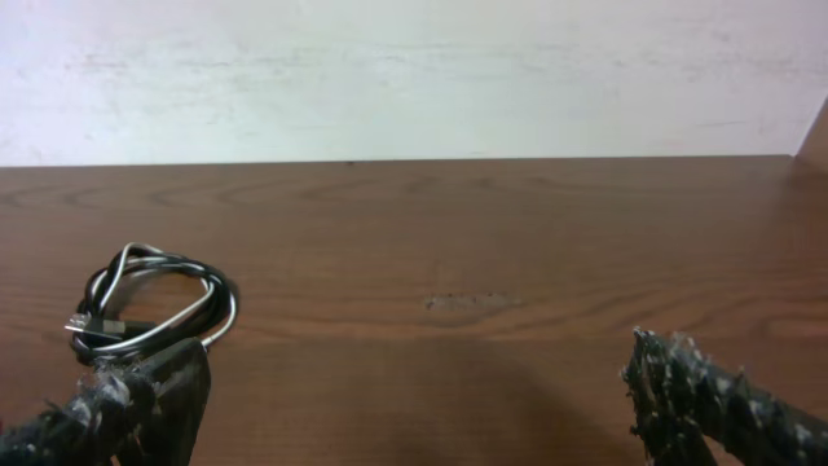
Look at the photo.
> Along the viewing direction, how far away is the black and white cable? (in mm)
Approximately 300 mm
